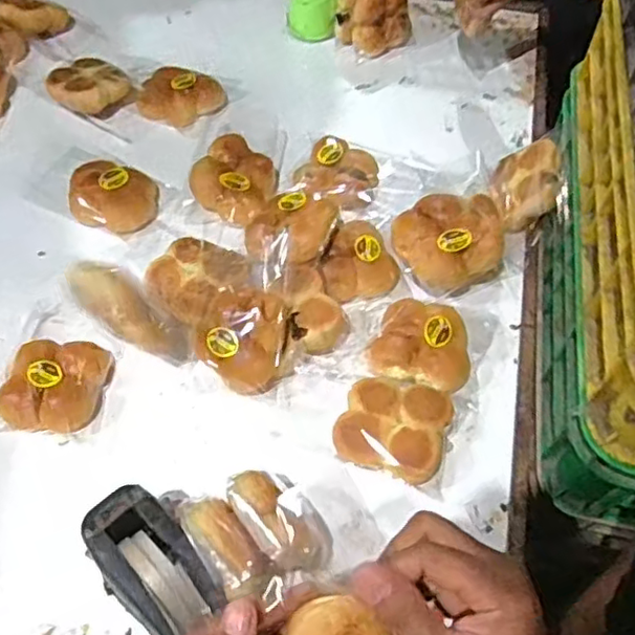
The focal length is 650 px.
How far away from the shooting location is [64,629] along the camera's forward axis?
23.52 inches

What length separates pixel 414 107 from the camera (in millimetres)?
1030

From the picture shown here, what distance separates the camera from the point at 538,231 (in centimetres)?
84.4

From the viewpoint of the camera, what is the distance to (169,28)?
1.110 m

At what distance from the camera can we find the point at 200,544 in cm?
54.8

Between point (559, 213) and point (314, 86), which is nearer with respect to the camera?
point (559, 213)

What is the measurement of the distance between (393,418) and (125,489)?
27.6 cm

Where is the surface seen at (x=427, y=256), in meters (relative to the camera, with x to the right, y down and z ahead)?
(0.126, -0.070, 0.763)

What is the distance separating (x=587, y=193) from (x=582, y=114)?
13.3 cm

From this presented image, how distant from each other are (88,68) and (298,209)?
44.5 centimetres

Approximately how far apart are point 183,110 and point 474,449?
0.624 meters

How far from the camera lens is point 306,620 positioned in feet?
1.102

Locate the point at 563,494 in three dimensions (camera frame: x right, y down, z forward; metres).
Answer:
(0.261, 0.188, 0.693)

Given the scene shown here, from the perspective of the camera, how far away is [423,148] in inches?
38.17

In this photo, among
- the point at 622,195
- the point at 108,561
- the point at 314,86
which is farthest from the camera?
the point at 314,86

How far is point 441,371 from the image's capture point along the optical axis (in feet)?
2.380

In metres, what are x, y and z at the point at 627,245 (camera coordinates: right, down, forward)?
(0.271, -0.062, 0.584)

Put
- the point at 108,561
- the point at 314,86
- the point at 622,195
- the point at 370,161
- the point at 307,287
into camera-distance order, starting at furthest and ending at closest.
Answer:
the point at 314,86, the point at 370,161, the point at 307,287, the point at 622,195, the point at 108,561

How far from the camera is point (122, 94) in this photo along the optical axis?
950 mm

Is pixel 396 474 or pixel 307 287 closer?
pixel 396 474

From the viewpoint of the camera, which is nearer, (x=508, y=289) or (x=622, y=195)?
(x=622, y=195)

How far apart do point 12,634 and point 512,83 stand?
100.9 cm

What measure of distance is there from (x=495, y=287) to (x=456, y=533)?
49.7 centimetres
